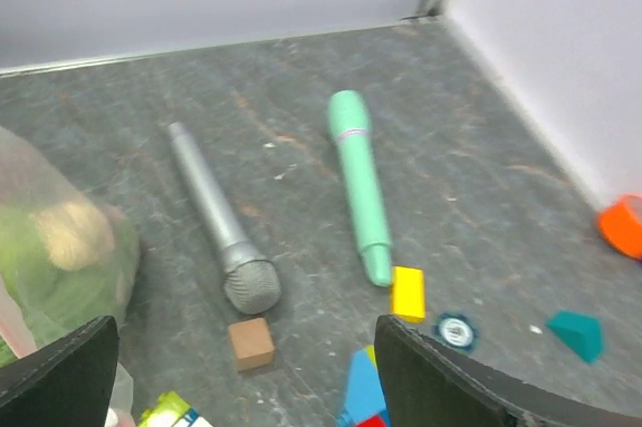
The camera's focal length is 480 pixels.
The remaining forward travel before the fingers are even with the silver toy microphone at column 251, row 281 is 16.1 cm.
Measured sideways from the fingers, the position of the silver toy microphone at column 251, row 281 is 0.2 cm right.
